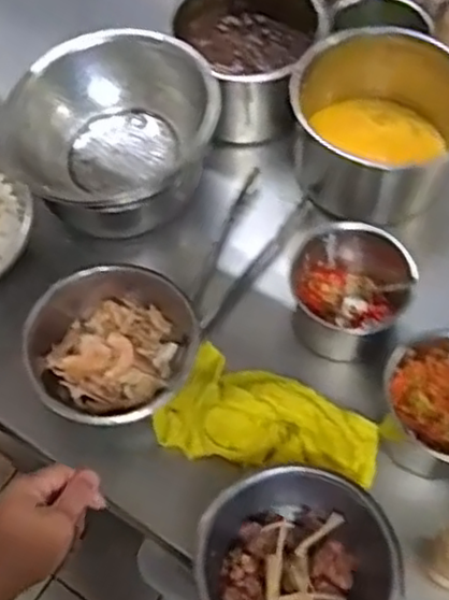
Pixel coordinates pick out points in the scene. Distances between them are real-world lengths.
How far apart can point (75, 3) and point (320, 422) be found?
78.9cm

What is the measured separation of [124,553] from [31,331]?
2.925ft

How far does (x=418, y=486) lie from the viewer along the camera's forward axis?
2.403ft

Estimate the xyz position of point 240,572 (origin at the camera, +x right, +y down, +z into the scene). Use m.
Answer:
(0.013, 0.233, 0.620)

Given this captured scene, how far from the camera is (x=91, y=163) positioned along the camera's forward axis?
82.4cm

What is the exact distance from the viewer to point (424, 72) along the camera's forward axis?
0.776 m

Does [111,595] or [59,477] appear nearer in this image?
[59,477]

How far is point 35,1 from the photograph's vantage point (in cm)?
112.7

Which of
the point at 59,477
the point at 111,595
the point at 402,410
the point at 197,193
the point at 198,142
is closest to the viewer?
the point at 59,477

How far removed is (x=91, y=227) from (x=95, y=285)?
2.48 inches

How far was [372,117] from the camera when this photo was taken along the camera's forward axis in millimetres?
885

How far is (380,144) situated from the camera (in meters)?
0.897

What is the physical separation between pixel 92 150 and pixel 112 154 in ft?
0.080

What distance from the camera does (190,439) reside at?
691 millimetres

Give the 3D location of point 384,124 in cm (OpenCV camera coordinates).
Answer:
(19.2, -21.2, 88.5)

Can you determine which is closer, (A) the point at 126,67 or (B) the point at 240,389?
(B) the point at 240,389

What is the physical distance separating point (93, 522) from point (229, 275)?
0.898 m

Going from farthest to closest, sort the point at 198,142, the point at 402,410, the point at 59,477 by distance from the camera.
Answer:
the point at 198,142, the point at 402,410, the point at 59,477

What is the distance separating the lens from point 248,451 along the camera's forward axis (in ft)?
2.185

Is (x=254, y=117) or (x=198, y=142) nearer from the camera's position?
(x=198, y=142)

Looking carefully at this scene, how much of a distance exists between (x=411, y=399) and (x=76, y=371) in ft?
1.042

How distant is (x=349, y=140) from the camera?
35.39 inches

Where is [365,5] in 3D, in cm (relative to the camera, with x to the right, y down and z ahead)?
(18.8, -39.1, 97.8)
